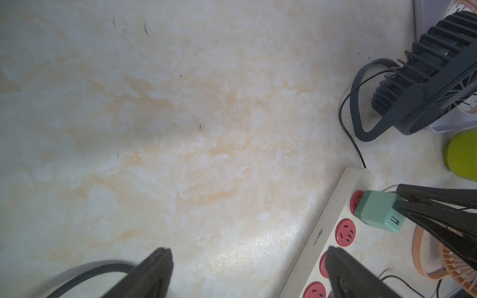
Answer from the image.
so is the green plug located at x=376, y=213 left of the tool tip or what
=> No
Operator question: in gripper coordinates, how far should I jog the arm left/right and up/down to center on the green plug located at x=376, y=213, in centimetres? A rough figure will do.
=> You'd move 17 cm to the right and 7 cm down.
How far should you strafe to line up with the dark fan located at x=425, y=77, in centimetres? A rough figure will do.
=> Approximately 20 cm to the right.
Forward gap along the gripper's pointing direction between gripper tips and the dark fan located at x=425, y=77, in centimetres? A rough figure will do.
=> About 14 cm along the axis.
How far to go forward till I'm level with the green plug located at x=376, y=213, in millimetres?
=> Something like 93 mm.
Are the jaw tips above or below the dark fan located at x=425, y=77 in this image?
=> The jaw tips appear below the dark fan located at x=425, y=77 in the image.
